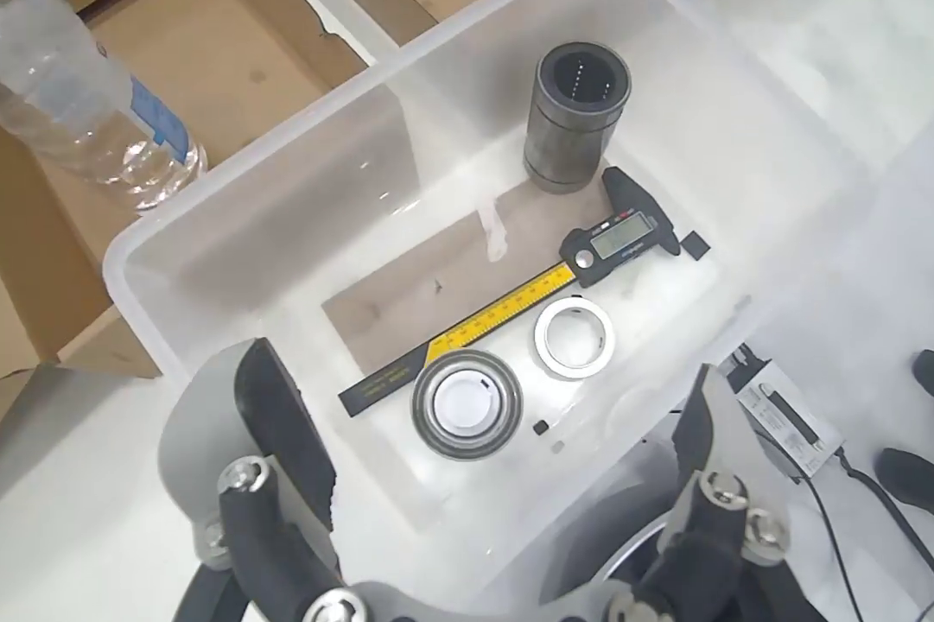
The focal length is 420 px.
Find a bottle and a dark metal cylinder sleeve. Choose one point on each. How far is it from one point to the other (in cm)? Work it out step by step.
Bottle: pixel (67, 71), depth ≈ 16.5 cm
Dark metal cylinder sleeve: pixel (582, 84), depth ≈ 22.5 cm
Gap across the image ≈ 24.0 cm
Depth gap = 22.5 - 16.5 = 6.0 cm
Straight-line distance = √(gap across the image² + depth gap²) = √(24.0² + 6.0²) = 24.7 cm
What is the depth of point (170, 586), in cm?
22.5
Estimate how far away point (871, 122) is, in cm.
30.1
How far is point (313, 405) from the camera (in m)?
0.244
